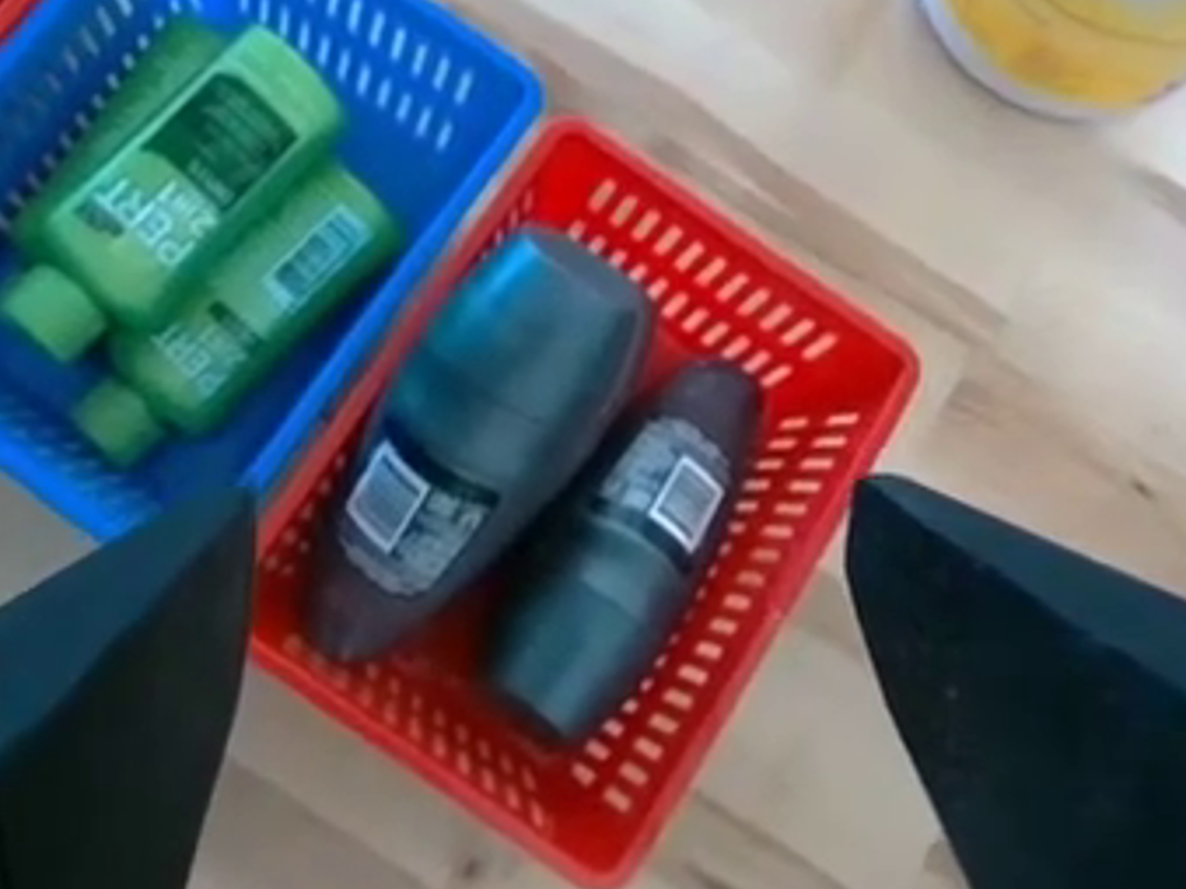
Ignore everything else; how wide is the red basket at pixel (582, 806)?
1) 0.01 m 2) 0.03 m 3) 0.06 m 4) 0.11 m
4) 0.11 m

